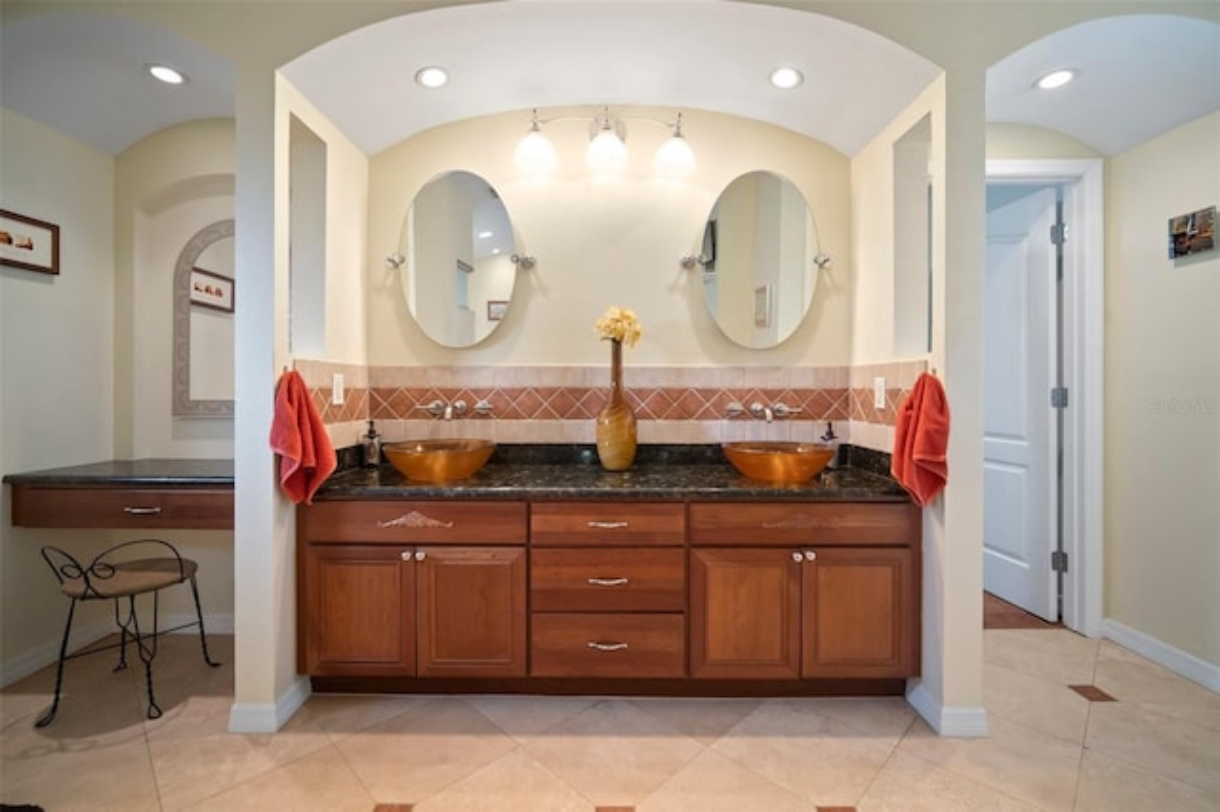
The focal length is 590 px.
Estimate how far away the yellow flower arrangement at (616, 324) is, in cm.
241.8
